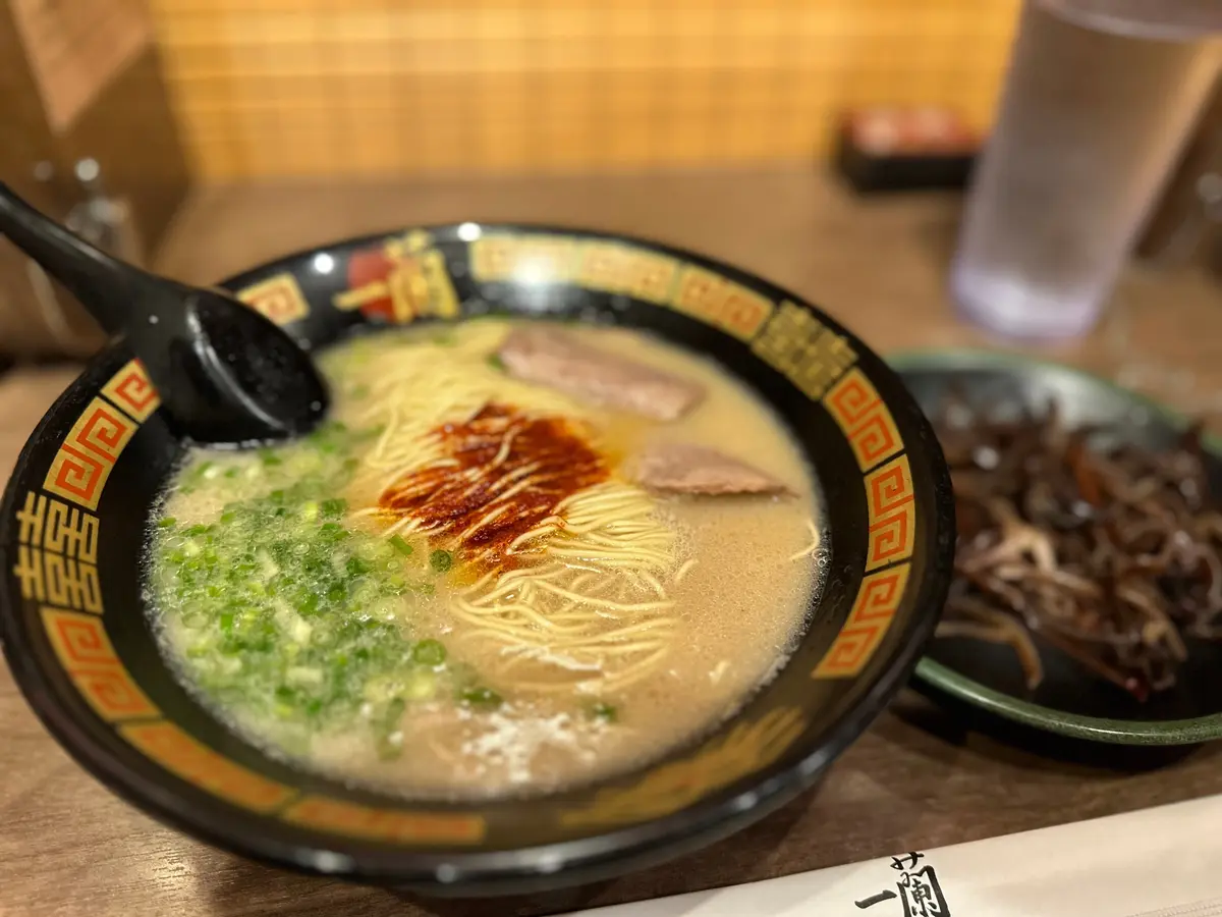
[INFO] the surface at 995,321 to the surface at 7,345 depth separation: 2 inches.
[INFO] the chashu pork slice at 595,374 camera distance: 11 inches.
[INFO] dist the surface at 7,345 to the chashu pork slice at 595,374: 7 inches.
